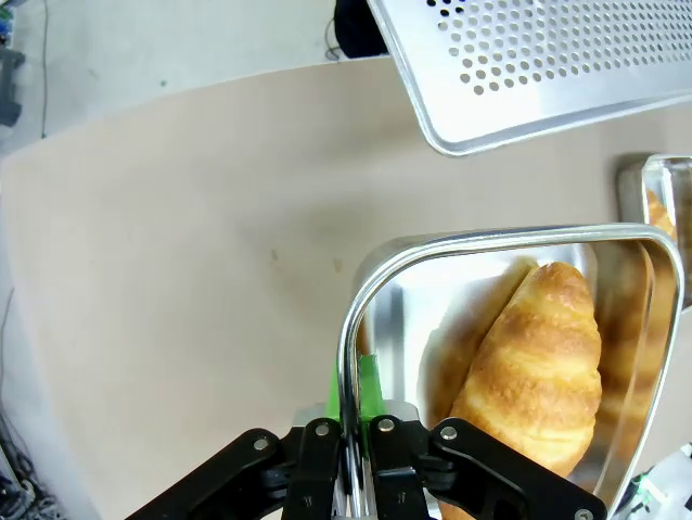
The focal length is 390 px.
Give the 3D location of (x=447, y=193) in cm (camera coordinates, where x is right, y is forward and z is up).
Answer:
(9.6, 36.2, 6.3)

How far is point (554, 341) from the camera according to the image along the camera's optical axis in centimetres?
12.4

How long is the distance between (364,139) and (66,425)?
18.36 inches

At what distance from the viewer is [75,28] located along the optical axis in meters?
1.113

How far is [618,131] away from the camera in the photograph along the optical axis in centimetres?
36.9

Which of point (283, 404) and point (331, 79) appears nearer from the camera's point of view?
point (331, 79)

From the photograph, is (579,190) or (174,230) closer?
(174,230)

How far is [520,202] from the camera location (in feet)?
1.208

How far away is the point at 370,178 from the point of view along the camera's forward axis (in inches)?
13.97

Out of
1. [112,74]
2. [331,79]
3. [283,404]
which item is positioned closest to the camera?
[331,79]

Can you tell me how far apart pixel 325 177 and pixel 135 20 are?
1.379 meters

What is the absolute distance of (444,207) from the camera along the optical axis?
1.191ft

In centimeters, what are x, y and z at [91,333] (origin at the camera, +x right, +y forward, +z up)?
(-26.8, 34.9, -7.7)

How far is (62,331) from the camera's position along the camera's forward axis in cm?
34.7

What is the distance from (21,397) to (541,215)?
1.914 m

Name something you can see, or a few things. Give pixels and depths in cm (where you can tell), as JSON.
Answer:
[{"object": "perforated tray", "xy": [541, 65]}, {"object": "croissant", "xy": [536, 369], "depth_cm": 12.3}]

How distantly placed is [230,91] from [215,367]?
0.265 meters

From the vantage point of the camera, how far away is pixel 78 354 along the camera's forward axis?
1.150ft
